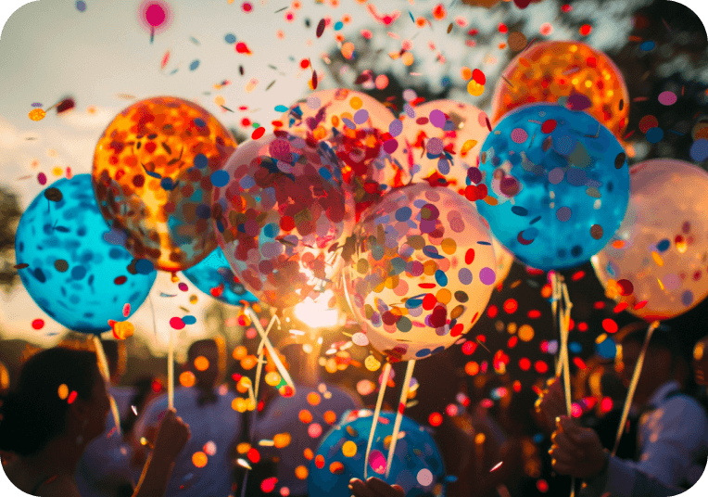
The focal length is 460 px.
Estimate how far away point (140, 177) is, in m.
0.833
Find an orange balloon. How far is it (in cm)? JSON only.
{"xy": [161, 178], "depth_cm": 83.7}
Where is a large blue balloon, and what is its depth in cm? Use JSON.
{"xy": [553, 185], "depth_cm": 79.1}
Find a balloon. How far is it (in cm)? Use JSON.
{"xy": [283, 217], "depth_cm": 78.3}
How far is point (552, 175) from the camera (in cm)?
79.0
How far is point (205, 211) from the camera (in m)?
0.866
